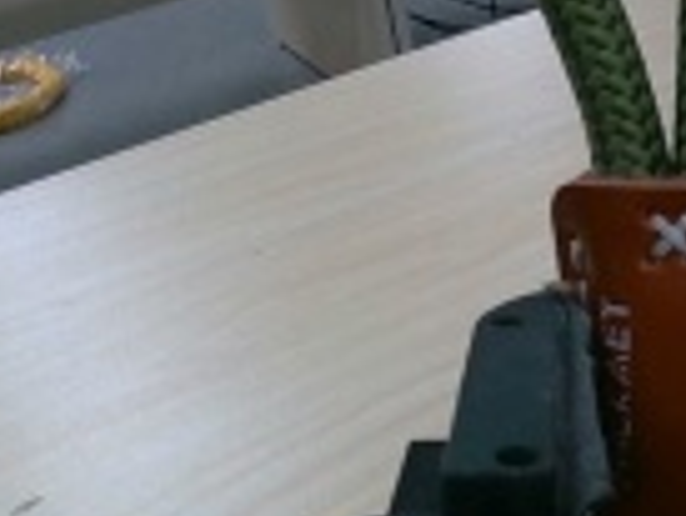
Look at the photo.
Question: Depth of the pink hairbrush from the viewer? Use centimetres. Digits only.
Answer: pink hairbrush not found

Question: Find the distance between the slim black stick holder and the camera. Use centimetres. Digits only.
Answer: no slim black stick holder in this image

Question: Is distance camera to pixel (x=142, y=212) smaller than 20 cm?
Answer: no

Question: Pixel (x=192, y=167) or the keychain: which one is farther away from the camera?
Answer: pixel (x=192, y=167)

